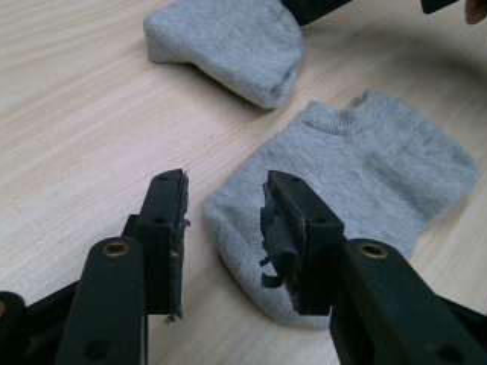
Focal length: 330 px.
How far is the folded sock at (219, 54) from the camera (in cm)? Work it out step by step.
Physical size ≈ 9.0 cm
Edge pixels: (148, 54), (302, 54)
Apparent size = 302 - 148 = 154 px
Distance from the camera = focal length × physical size / apparent size = 330 × 9.0 / 154 = 19.3 cm
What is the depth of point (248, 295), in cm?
12.7
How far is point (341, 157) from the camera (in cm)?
16.4
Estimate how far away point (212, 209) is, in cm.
14.0
